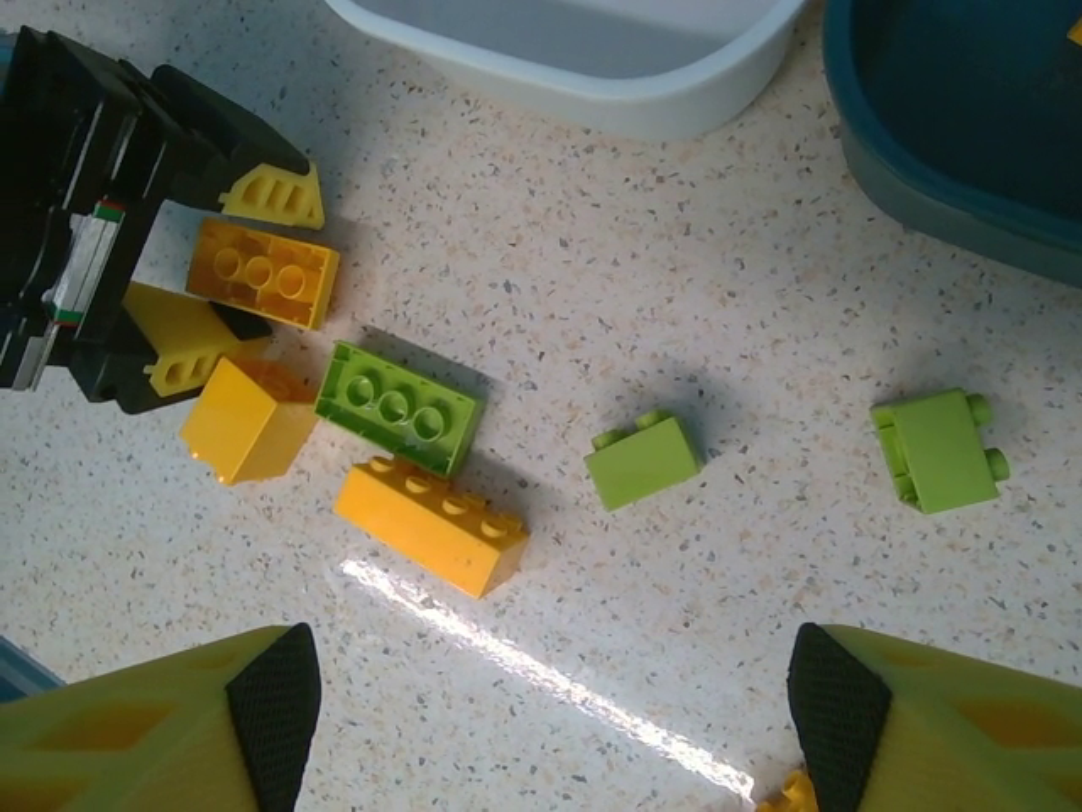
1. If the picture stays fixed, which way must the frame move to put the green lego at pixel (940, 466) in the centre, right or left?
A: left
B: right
B: right
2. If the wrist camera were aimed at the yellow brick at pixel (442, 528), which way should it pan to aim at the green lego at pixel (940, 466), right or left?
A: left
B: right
B: right
